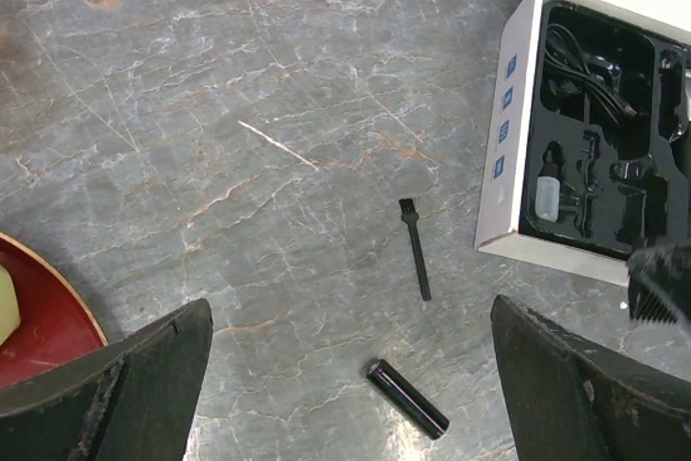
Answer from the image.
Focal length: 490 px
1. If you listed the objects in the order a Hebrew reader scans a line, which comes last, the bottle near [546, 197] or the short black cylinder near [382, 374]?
the short black cylinder
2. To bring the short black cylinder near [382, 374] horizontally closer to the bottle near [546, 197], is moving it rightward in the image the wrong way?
no
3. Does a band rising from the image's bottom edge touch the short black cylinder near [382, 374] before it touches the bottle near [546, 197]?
yes
